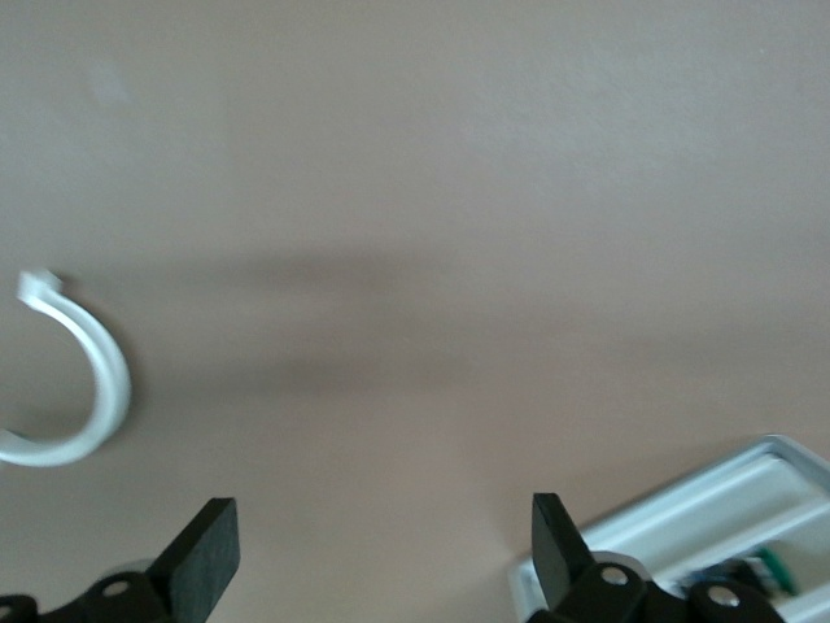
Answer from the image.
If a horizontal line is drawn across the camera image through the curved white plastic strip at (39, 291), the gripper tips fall below it.
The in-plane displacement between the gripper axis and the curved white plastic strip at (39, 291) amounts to 12.2 in left and 2.4 in up.
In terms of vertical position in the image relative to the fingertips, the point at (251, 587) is further down.
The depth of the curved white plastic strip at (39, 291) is 16.6 in.
